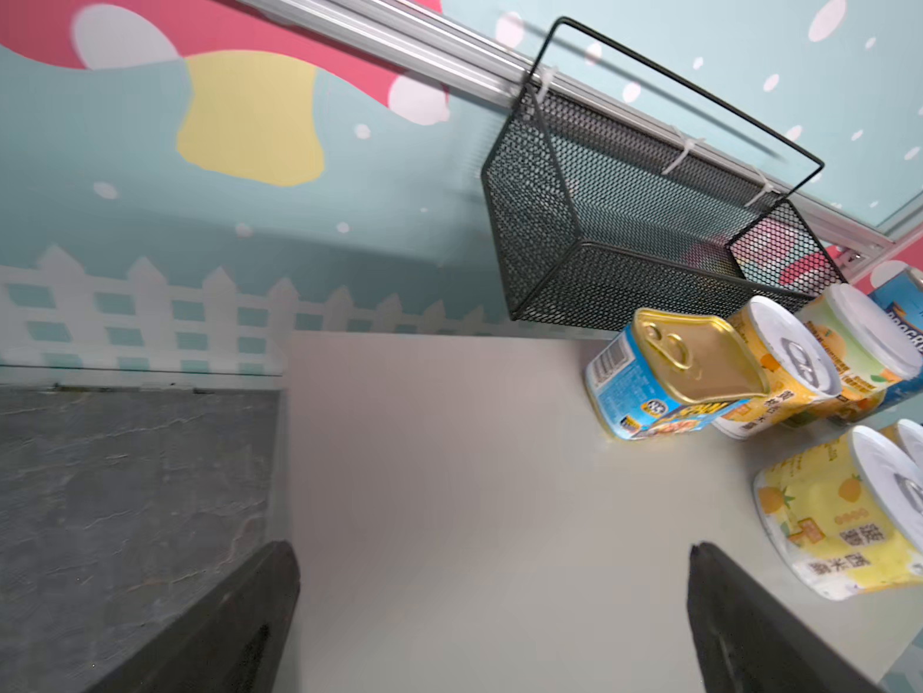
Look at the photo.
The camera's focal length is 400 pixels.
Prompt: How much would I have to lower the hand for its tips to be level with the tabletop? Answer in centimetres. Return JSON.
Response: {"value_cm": 6.0}

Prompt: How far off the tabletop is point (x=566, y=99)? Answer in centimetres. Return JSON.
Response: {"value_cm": 7.3}

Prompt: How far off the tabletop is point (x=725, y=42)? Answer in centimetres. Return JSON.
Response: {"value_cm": 15.2}

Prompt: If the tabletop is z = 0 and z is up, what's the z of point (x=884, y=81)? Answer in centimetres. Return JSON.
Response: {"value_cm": 20.2}

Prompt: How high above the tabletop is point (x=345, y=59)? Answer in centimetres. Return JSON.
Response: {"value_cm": 2.3}

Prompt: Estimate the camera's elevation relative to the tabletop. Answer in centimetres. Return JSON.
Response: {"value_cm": 15.4}

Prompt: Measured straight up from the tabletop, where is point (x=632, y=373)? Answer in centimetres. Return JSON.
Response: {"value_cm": 3.6}

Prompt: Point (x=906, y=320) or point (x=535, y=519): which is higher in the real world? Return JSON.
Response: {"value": "point (x=906, y=320)"}

